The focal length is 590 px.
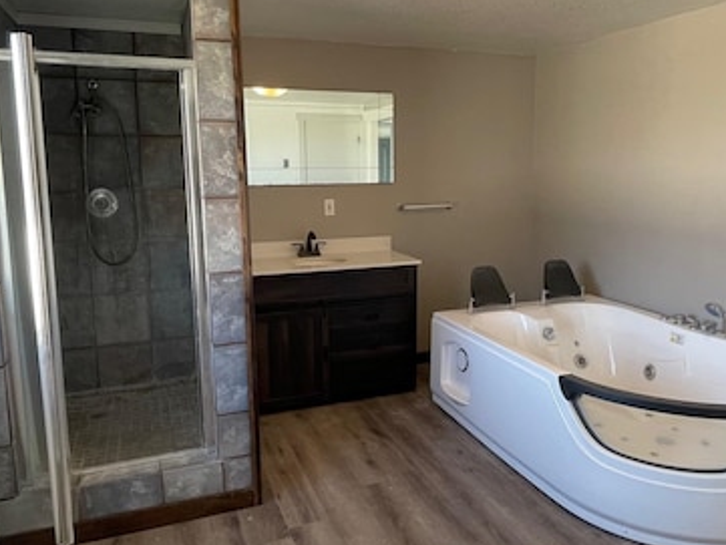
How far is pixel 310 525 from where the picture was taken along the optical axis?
2455 mm

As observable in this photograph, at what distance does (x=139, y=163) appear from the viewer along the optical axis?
3.26 metres

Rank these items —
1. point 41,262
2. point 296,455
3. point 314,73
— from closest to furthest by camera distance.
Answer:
point 41,262 → point 296,455 → point 314,73

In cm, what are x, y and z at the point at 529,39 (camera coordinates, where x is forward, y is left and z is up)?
(372, -107, 150)

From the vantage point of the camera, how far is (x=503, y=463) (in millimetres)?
2912

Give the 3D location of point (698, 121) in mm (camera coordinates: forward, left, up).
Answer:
(3048, -1761, 796)

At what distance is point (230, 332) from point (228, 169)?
2.18 feet

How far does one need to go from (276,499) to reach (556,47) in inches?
131

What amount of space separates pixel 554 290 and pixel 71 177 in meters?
2.98

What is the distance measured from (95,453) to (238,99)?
1.57m

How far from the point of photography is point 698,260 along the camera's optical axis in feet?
10.3

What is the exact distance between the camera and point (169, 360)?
301cm

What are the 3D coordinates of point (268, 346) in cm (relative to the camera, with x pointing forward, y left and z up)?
(347, 54, -42)

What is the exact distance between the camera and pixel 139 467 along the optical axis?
246cm

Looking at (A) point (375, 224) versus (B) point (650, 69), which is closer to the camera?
(B) point (650, 69)

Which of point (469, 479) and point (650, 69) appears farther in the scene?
point (650, 69)

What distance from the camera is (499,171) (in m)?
4.33

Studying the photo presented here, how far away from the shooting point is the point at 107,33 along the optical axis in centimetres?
316

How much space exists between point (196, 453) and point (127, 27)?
221 cm

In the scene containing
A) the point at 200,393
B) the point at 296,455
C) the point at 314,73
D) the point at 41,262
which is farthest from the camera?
the point at 314,73

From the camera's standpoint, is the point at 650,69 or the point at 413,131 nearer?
the point at 650,69

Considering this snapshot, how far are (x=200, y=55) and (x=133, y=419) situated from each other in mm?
1652

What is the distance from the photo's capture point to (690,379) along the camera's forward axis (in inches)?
120
